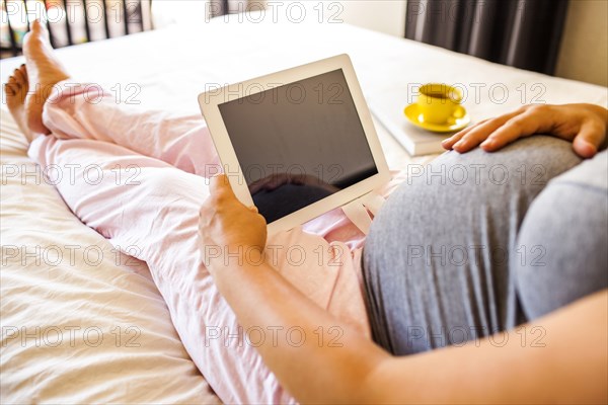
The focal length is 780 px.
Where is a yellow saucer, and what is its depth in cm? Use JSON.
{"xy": [439, 128], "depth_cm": 143.3}
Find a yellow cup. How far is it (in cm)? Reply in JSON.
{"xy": [438, 102], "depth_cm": 142.8}
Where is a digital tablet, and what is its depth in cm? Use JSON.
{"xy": [296, 140], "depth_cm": 118.8}
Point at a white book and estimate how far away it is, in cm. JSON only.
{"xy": [402, 126], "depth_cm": 146.3}
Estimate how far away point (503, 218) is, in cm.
95.8
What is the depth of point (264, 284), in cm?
100.5
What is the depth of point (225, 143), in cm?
113.1
